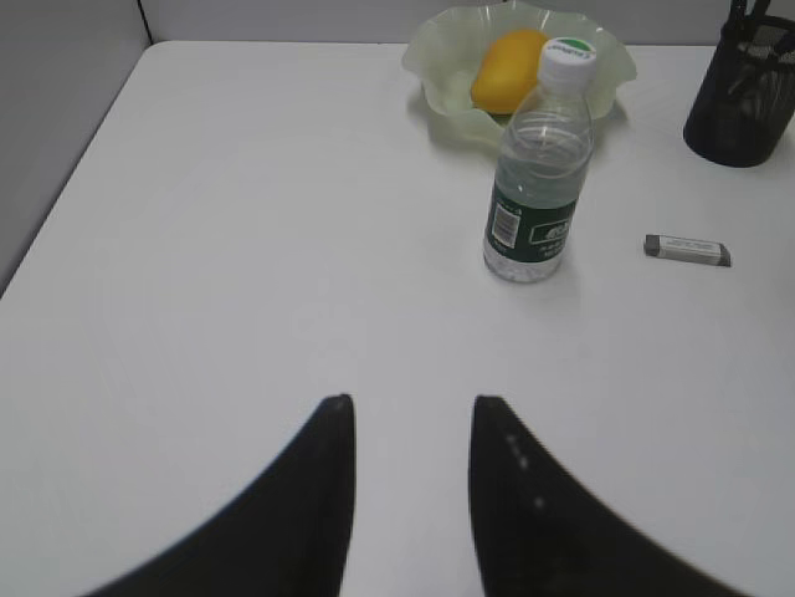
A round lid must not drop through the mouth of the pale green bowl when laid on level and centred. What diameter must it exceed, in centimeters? 19cm.
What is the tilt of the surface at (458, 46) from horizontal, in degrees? 56 deg.
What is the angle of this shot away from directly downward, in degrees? 39 deg.
